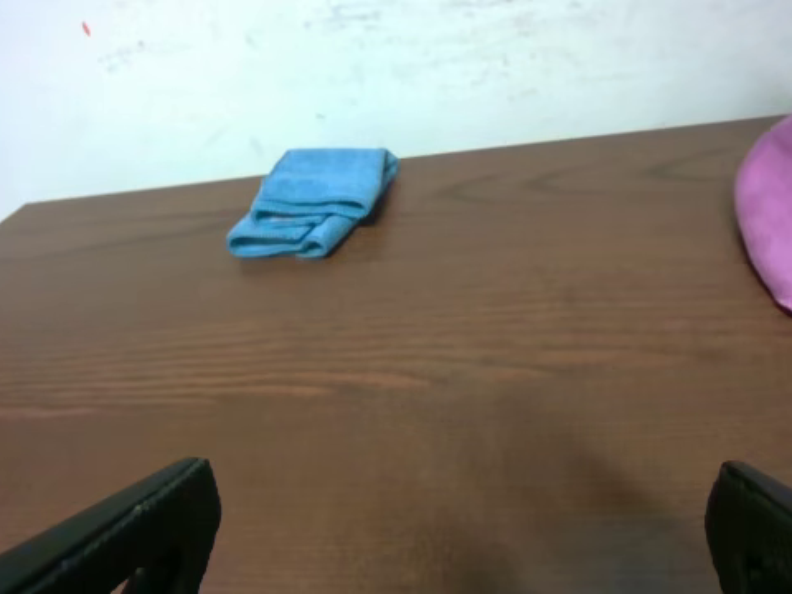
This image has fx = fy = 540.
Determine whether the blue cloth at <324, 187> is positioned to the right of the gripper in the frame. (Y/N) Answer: N
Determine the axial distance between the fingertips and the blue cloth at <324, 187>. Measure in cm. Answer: 41.0
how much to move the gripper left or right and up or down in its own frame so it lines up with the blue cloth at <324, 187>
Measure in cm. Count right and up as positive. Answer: -12.2, -5.2
